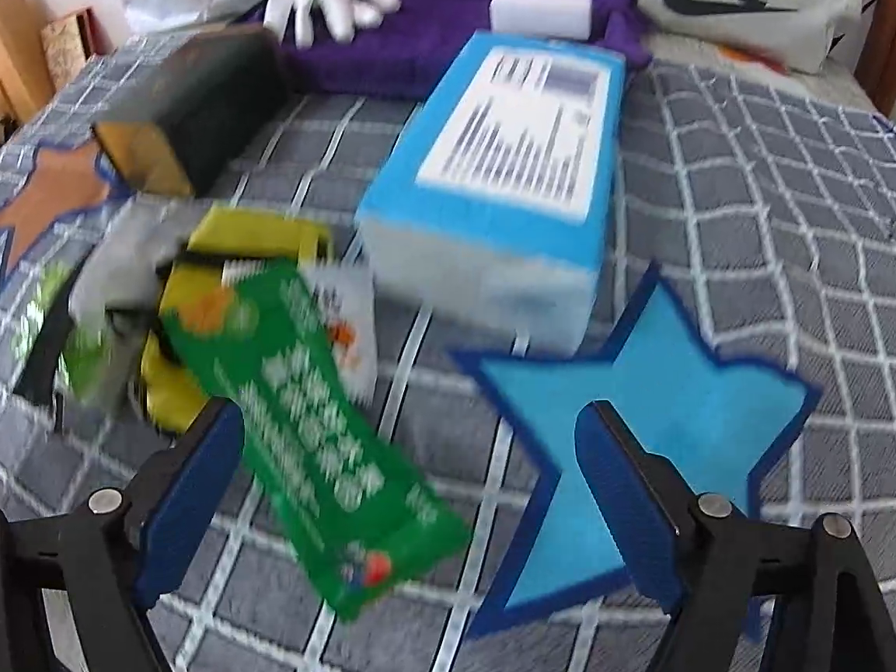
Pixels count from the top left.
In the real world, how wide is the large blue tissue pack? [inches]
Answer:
Maybe 3 inches.
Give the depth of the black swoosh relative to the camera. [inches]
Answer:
13 inches.
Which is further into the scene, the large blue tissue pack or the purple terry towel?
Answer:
The purple terry towel is farther.
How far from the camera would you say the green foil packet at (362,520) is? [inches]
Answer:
Roughly 6 inches.
